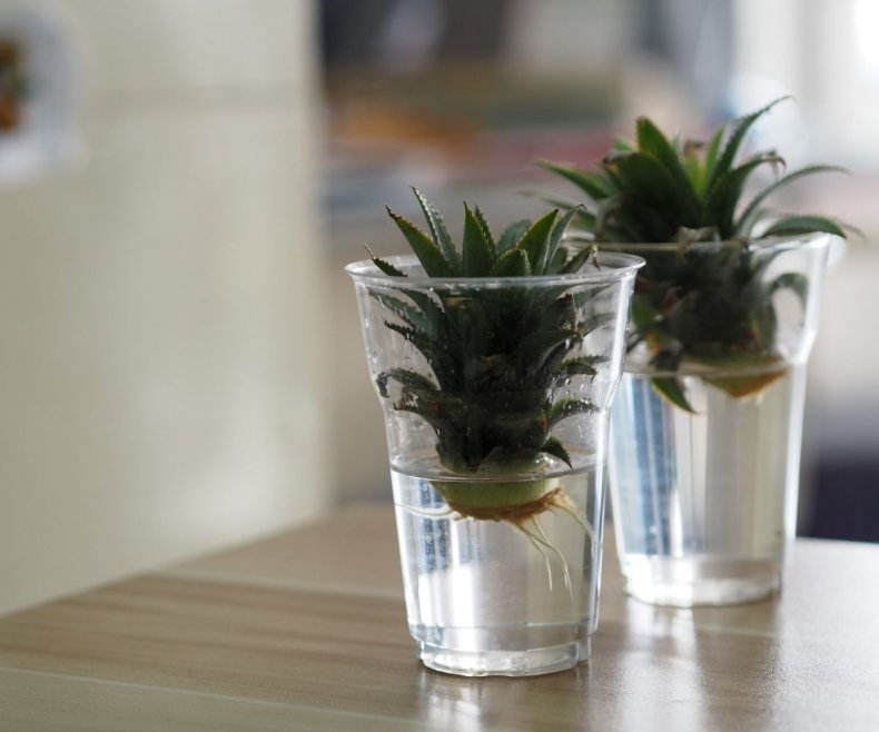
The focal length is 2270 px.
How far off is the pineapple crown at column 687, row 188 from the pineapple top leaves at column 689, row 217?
approximately 1.0 cm
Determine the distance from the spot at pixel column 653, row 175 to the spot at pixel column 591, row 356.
approximately 9.5 cm
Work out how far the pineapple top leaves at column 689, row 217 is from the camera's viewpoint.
approximately 79.1 cm
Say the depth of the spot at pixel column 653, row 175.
approximately 78.4 cm
